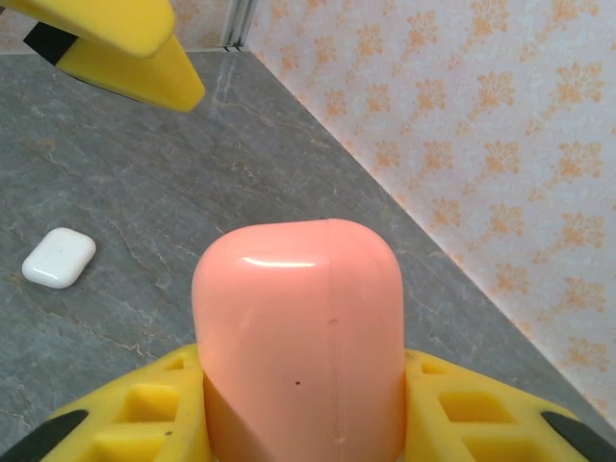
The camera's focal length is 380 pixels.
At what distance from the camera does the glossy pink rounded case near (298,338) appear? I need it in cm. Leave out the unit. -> 7.0
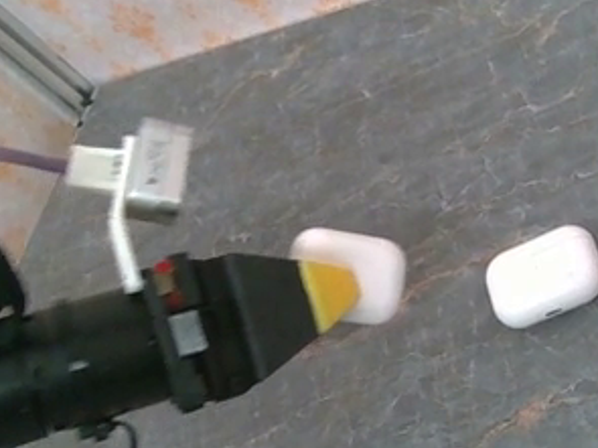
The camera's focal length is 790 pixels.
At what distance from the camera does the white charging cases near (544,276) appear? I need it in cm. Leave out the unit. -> 39.0
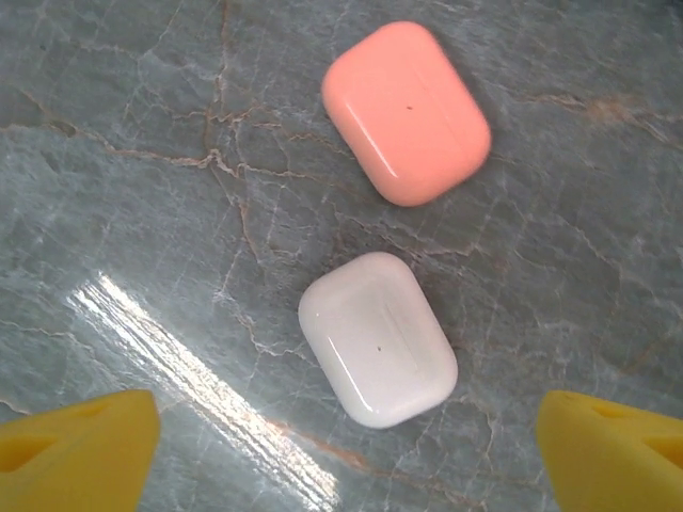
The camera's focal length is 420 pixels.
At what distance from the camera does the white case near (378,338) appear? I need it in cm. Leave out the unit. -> 14.0
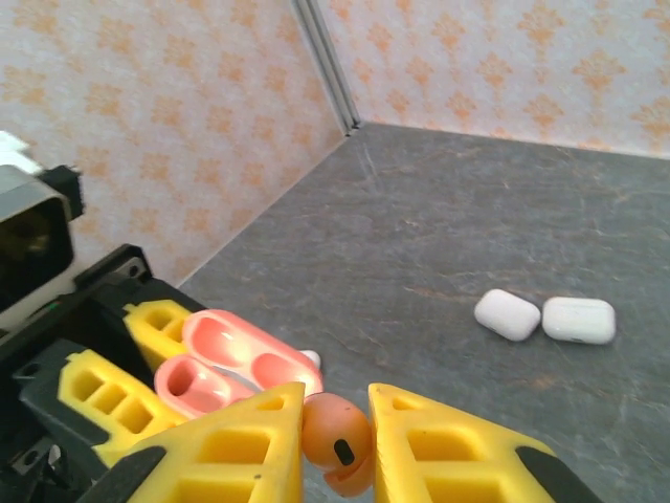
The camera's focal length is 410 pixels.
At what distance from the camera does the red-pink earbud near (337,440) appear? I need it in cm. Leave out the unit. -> 8.1
